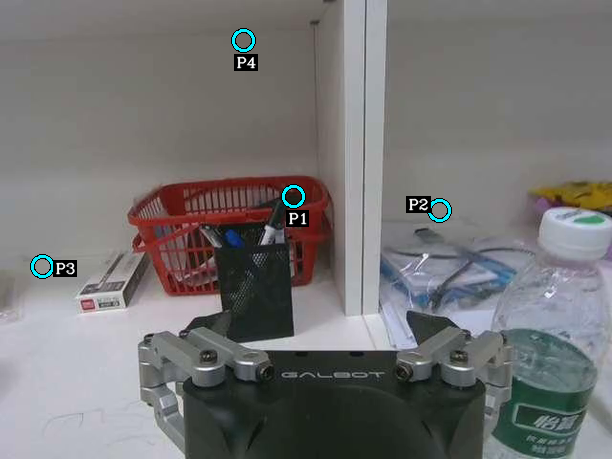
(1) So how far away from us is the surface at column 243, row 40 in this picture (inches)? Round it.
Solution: 21 inches.
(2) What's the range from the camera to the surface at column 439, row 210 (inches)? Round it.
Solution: 26 inches.
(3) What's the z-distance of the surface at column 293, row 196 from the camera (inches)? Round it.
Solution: 23 inches.
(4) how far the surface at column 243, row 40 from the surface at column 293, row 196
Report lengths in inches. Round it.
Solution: 9 inches.
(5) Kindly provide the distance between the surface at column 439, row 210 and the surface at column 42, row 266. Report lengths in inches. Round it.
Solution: 26 inches.
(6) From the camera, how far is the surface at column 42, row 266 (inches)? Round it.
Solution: 24 inches.
